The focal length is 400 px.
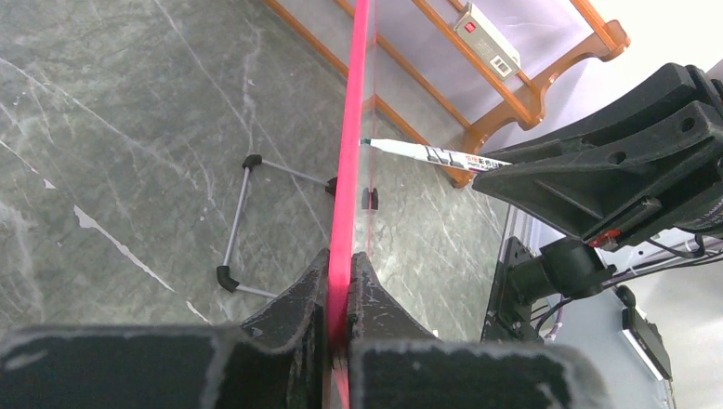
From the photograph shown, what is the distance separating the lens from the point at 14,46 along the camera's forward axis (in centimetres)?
33.5

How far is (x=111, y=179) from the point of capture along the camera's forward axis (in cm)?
33.5

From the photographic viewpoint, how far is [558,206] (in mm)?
255

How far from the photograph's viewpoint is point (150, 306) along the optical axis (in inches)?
12.20

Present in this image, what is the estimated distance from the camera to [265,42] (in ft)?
1.792

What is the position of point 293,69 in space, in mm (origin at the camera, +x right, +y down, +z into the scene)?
(-95, -187, 558)

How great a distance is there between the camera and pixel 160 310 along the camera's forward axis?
0.313m

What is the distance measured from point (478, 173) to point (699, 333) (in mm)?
975

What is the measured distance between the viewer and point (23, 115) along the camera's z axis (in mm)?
315

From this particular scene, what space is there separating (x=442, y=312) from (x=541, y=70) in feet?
1.517

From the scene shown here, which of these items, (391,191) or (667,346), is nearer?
(391,191)

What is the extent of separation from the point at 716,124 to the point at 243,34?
0.500 meters

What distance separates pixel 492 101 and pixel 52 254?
63.7 cm

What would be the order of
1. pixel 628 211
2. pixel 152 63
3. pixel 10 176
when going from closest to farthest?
pixel 628 211
pixel 10 176
pixel 152 63

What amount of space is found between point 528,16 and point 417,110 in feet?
0.765

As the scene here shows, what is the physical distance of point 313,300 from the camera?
0.095m

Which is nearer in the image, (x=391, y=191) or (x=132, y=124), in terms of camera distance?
(x=132, y=124)

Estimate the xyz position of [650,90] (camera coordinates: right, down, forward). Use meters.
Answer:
(0.163, -0.064, 0.225)

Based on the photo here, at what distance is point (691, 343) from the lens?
0.892 meters

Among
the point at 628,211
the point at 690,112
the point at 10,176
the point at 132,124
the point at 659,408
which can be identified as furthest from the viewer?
the point at 659,408

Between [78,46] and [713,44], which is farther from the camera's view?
[713,44]

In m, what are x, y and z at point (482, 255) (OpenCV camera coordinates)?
(0.196, 0.082, 0.645)

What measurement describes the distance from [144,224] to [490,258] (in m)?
0.510
